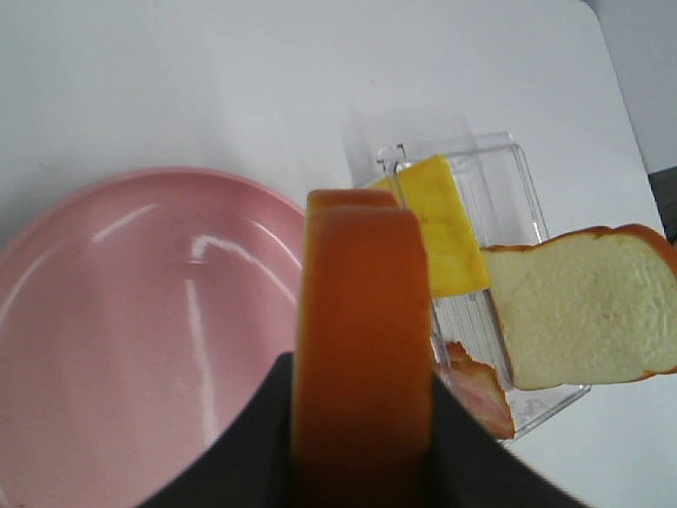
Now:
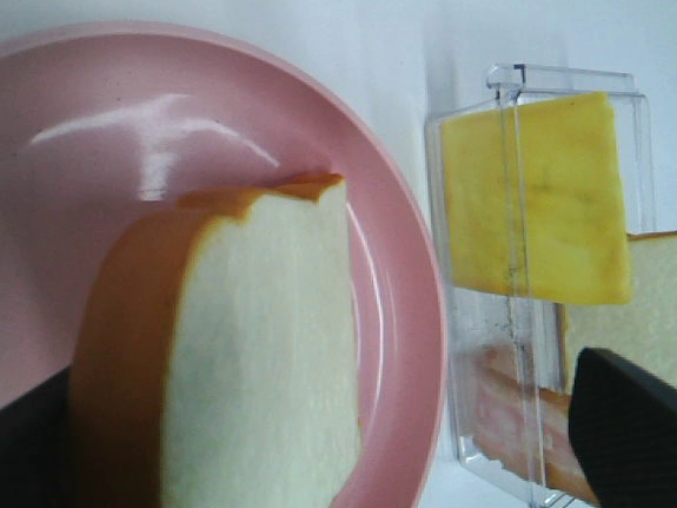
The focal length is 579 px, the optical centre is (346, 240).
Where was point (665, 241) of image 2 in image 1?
[550, 245]
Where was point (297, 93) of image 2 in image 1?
[243, 189]
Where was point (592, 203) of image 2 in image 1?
[450, 224]
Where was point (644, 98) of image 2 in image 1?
[519, 146]
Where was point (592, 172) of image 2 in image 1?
[445, 205]
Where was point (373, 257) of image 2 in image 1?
hidden
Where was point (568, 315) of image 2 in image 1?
[502, 316]
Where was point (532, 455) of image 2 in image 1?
hidden
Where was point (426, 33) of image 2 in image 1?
[343, 132]
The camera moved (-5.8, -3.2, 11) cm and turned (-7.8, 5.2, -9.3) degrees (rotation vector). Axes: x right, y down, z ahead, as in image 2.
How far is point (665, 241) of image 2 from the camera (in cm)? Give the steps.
In image 1: (550, 245)
Lens distortion: small
With the camera's turn undone = (550, 245) rotated by (7.8, -5.2, 9.3) degrees = (496, 195)
Shift in x = 496 - 665 = -169 px
Pixels from centre = 496 - 346 = 150 px
Depth = (focal length * move right - pixels from centre * move ahead) / shift = (579 * (-5.8) - 150 * 11) / (-169) = (-3358.2 - 1650) / (-169) = -5008.2 / (-169) = 29.6 cm
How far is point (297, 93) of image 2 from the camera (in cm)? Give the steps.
In image 1: (243, 189)
Lens distortion: small
With the camera's turn undone = (243, 189) rotated by (7.8, -5.2, 9.3) degrees = (201, 85)
Shift in x = 201 - 297 = -96 px
Pixels from centre = 201 - 346 = -145 px
Depth = (focal length * move right - pixels from centre * move ahead) / shift = (579 * (-5.8) - (-145) * 11) / (-96) = (-3358.2 - (-1595)) / (-96) = -1763.2 / (-96) = 18.4 cm
